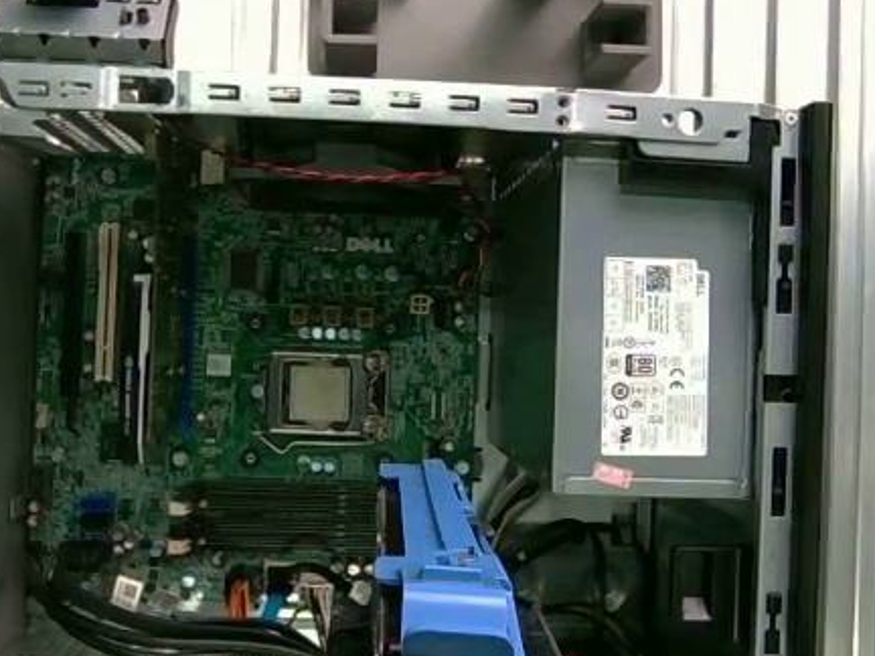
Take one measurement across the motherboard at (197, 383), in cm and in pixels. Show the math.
True size ≈ 24.3 cm
Edges: (36, 375), (477, 397)
Apparent size = √((477 − 36)² + (397 − 375)²) = 442 px
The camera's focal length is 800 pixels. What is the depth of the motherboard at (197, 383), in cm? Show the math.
Distance = focal length × true size / apparent size = 800 × 24.3 / 442 = 44.0 cm
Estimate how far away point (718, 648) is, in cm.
34.9
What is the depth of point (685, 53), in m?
0.48
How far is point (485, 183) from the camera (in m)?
0.45
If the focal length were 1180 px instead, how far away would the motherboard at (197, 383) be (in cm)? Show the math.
Distance = focal length × true size / apparent size = 1180 × 24.3 / 442 = 64.9 cm
